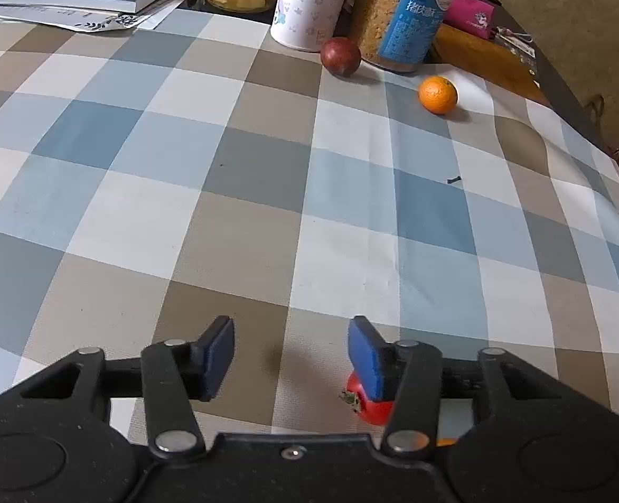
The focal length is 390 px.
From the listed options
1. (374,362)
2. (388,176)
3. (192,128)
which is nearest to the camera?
(374,362)

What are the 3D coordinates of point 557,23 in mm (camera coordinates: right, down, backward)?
(1026, -904, -1163)

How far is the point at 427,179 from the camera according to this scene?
0.289m

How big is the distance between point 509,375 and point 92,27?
16.66 inches

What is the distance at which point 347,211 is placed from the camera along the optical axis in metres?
0.251

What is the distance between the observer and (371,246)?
239 millimetres

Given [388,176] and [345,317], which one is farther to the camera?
[388,176]

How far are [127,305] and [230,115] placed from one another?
161 mm

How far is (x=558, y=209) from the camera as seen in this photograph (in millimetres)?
323

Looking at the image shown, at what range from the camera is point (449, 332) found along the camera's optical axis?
22.0cm

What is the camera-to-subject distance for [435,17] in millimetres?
320

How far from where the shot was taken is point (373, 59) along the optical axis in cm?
36.3

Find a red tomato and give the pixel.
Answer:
[367, 402]

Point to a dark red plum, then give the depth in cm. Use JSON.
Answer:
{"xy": [340, 55], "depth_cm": 32.1}

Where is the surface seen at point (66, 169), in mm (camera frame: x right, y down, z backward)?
(-154, -51, -213)

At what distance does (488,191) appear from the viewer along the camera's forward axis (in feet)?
0.998

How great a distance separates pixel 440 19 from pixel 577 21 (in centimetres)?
144.5

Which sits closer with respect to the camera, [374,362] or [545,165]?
[374,362]

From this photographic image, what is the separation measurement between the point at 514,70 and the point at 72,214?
0.543 metres

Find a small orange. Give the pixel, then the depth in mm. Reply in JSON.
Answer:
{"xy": [437, 94], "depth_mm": 331}
